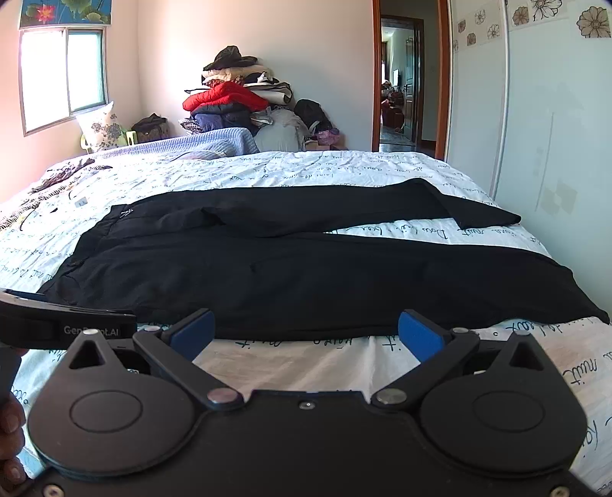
Find a wardrobe and give the pixel. -> <536, 115>
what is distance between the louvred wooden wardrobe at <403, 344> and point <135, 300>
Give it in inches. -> I can't tell, because I don't see any louvred wooden wardrobe.
